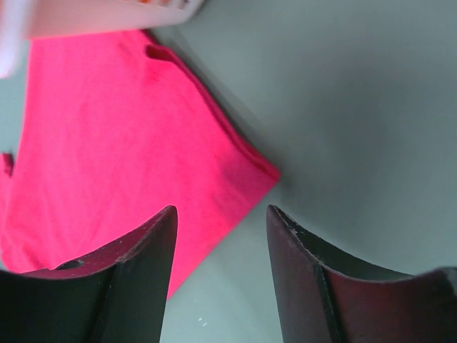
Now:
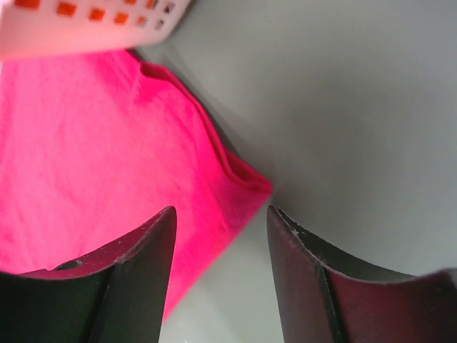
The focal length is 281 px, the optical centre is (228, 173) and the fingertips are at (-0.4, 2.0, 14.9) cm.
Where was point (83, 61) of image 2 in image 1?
[105, 42]
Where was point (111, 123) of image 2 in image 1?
[129, 105]
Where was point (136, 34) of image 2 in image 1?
[160, 14]
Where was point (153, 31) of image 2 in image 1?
[178, 11]
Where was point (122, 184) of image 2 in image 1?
[133, 162]
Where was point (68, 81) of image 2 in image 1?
[90, 62]
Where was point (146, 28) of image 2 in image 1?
[170, 7]
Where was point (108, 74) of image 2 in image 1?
[129, 56]
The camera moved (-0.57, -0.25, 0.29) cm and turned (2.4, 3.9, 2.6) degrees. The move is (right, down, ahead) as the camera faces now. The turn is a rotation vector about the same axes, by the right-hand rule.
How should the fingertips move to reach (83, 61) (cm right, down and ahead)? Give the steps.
Match in image 1: (105, 42)
Lens distortion: small
Corrected for the turn = (105, 42) rotated by (-2.4, -3.9, -2.6) degrees = (78, 58)
Shift in x = 78 − 83 = -5 px, too small to triangulate
Depth by eye ≈ 22.8 cm
Right of the camera ≈ -11.9 cm
Down from the camera ≈ -9.3 cm
Offset = (right, down, depth) − fingertips = (-11.9, -9.3, 22.8) − (-0.4, 2.0, 14.9) = (-11.5, -11.3, 7.9) cm
Between the fingers? no
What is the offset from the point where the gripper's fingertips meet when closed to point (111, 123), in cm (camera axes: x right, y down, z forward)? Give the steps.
Match in image 1: (129, 105)
Lens distortion: small
Corrected for the turn = (129, 105) rotated by (-2.4, -3.9, -2.6) degrees = (105, 121)
Shift in x = 105 − 111 = -6 px, too small to triangulate
Depth by eye ≈ 21.9 cm
Right of the camera = (x − centre x) × depth / focal length = (111 − 228) × 21.9 / 281 = -9.1 cm
Down from the camera = (y − centre y) × depth / focal length = (123 − 173) × 21.9 / 281 = -3.9 cm
Offset = (right, down, depth) − fingertips = (-9.1, -3.9, 21.9) − (-0.4, 2.0, 14.9) = (-8.7, -5.9, 7.0) cm
Between the fingers? no
